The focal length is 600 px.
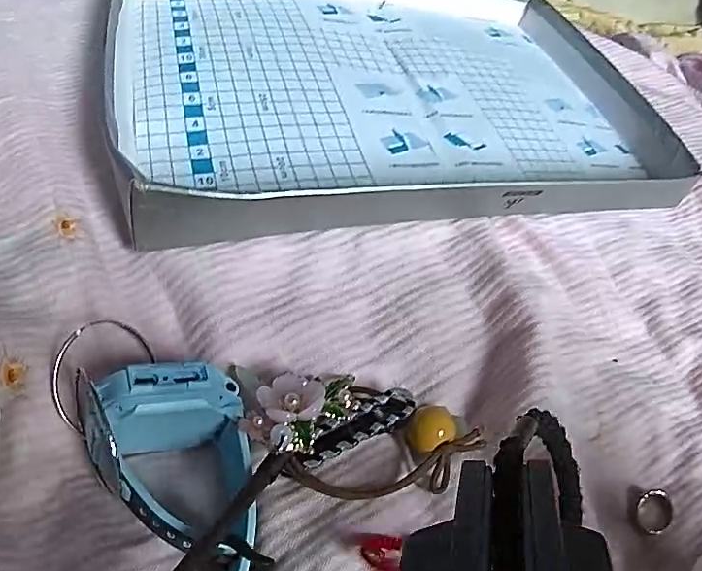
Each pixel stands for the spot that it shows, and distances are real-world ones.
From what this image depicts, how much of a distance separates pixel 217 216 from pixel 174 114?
0.09 m

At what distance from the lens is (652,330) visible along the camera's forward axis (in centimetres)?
29.5

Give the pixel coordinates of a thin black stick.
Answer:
[185,565]

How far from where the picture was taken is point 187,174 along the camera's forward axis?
27.1 centimetres

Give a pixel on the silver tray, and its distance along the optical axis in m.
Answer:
(399, 201), 0.261 m

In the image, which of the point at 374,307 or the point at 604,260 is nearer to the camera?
the point at 374,307

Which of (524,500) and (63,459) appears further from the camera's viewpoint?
(63,459)

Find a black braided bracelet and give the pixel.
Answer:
[556,449]

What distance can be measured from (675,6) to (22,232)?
0.79 m

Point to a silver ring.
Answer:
(653,509)

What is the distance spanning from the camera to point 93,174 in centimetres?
25.5

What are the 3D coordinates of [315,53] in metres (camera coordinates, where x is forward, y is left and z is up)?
(0.356, 0.028, 0.144)

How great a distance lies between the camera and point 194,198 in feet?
0.72

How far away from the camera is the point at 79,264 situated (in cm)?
22.9

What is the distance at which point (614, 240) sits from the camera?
0.32 metres

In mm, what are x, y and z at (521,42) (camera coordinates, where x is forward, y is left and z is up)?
(461, -135, 208)

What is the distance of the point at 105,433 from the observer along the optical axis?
172 millimetres

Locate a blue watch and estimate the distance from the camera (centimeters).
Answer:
(161, 419), 18.7 centimeters

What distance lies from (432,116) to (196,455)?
23.9cm

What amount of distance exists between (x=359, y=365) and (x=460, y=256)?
81 millimetres

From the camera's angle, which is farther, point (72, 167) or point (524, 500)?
point (72, 167)

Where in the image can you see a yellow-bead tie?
(433, 426)

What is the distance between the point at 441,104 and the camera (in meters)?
0.36
